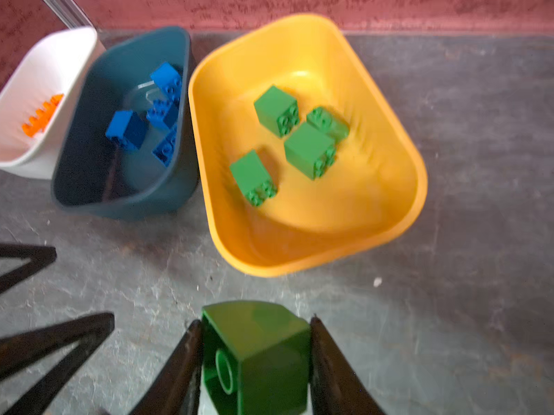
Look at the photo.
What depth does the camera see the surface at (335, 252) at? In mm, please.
163 mm
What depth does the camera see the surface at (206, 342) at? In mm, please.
91 mm
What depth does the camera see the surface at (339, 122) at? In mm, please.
244 mm
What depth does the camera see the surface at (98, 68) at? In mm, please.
306 mm
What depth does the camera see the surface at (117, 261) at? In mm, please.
264 mm
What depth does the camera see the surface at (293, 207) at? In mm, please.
246 mm
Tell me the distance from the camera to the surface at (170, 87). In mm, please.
307 mm
